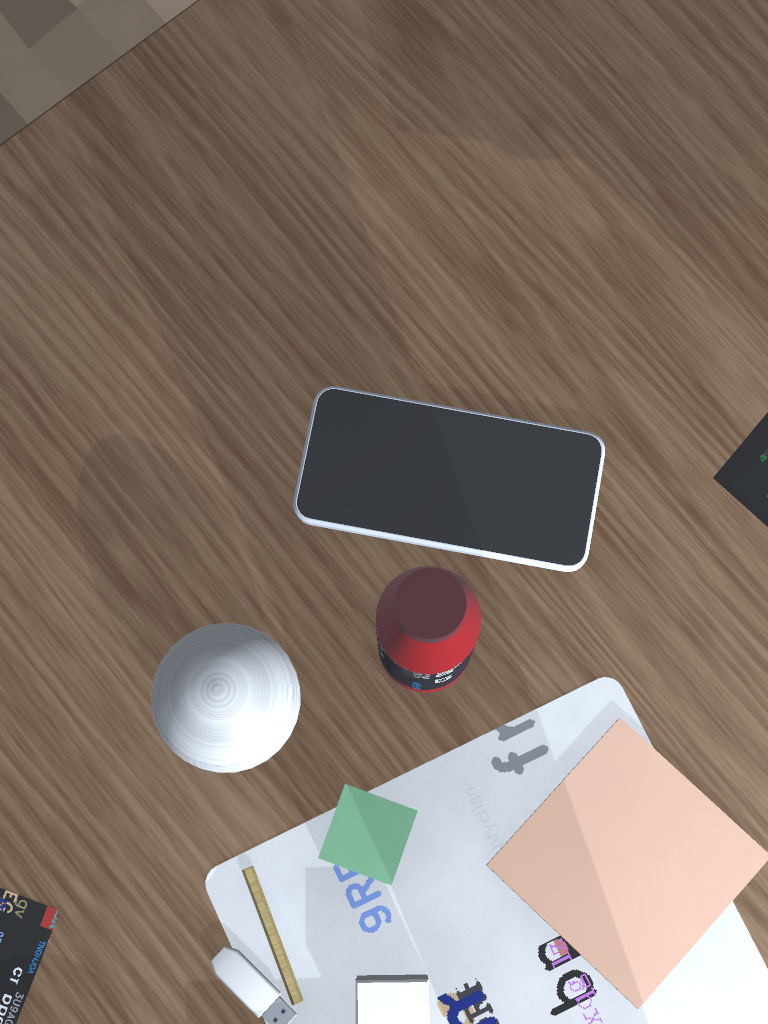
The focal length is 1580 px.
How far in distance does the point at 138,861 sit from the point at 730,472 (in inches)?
13.37

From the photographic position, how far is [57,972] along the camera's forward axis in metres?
0.758

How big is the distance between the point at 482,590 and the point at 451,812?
11.1 centimetres

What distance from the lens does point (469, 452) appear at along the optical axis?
80.3 centimetres

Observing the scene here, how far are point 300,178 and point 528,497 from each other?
0.698 ft

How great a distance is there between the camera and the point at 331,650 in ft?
2.592

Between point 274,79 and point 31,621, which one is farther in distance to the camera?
point 274,79

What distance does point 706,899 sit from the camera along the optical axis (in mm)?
756

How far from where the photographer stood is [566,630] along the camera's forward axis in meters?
0.791

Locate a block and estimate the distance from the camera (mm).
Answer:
(368, 834), 734 mm

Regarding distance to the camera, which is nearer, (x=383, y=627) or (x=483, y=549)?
(x=383, y=627)

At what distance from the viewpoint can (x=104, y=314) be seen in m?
0.829

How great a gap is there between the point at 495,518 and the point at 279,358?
141 millimetres

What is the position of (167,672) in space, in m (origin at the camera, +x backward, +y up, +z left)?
(-0.730, -0.074, 0.100)

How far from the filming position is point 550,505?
796 mm

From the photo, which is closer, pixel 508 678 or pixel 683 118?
pixel 508 678

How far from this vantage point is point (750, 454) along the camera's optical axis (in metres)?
0.642

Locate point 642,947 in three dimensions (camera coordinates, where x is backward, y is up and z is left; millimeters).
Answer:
(-752, -207, -123)
